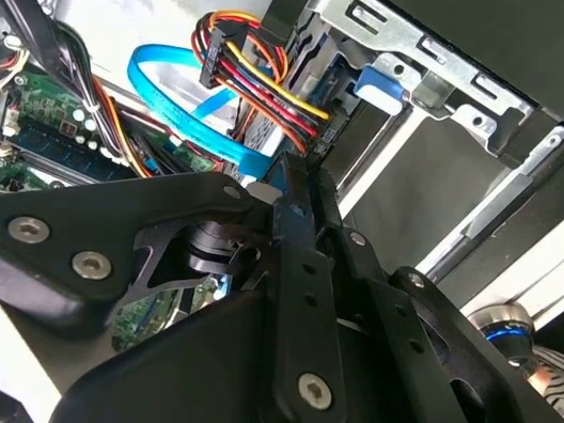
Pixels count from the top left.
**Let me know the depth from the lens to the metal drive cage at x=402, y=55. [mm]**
The metal drive cage at x=402, y=55 sits about 138 mm away.

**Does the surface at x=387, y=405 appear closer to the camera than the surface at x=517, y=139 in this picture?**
yes

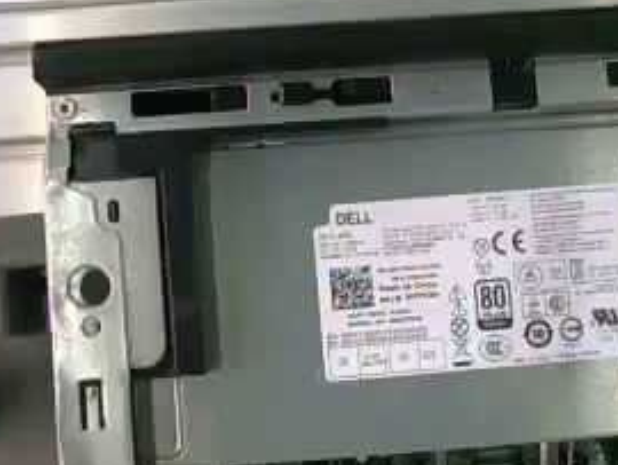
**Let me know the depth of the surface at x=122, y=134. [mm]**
The surface at x=122, y=134 sits about 210 mm away.

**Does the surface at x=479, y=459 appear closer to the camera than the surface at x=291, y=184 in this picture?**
no

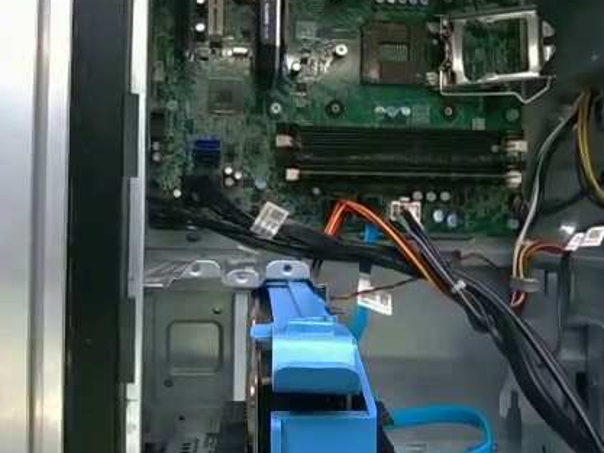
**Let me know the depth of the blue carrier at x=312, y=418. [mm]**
The blue carrier at x=312, y=418 sits about 117 mm away.

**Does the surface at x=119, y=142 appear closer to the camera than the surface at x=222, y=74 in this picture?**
yes

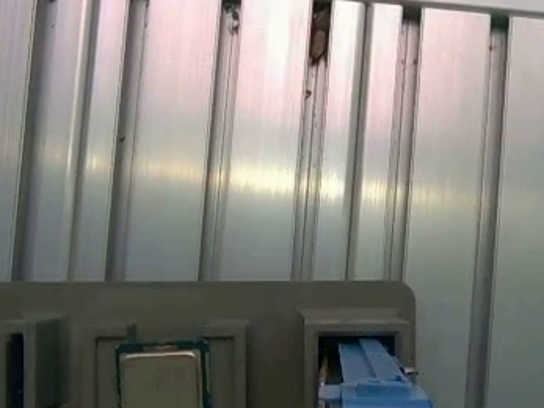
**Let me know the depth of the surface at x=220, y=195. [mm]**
The surface at x=220, y=195 sits about 277 mm away.

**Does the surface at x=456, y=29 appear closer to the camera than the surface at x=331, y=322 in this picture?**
no

